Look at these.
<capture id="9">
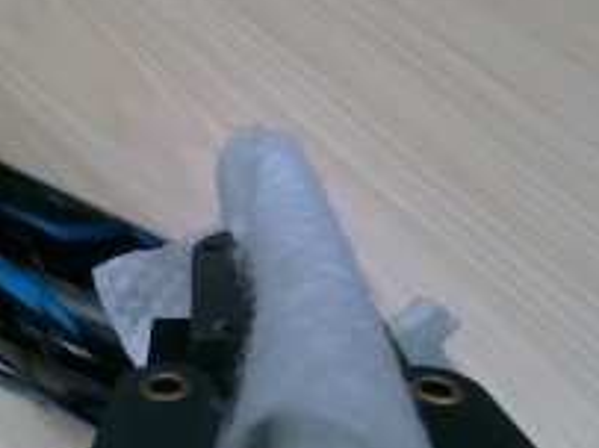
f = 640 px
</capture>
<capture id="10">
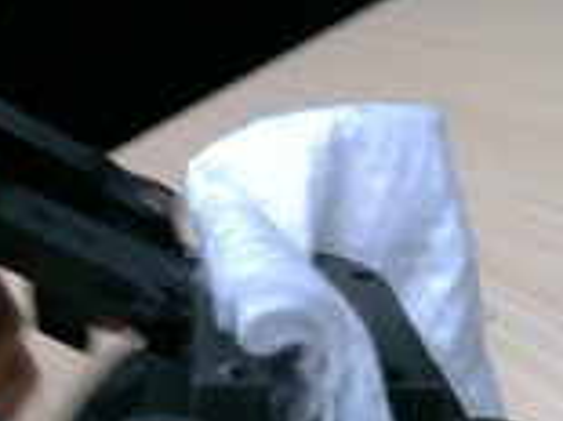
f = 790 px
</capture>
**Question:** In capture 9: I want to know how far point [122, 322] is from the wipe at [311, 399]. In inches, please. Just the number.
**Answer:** 2.1

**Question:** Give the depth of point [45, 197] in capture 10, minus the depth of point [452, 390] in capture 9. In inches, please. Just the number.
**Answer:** 4.1

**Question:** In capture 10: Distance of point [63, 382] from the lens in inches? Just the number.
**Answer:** 13.2

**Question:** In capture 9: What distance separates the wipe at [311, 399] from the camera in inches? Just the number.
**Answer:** 2.7

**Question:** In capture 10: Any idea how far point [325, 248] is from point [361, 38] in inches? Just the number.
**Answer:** 19.9

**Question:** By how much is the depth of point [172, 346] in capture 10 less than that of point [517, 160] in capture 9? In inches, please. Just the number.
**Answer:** 3.1

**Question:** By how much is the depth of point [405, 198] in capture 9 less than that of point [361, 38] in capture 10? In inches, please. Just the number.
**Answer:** 14.1

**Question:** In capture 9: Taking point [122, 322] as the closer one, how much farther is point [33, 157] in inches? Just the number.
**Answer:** 4.1

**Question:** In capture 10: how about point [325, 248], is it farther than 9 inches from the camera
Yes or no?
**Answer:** No

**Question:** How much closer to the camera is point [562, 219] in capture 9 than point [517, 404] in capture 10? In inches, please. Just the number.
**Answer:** 1.7

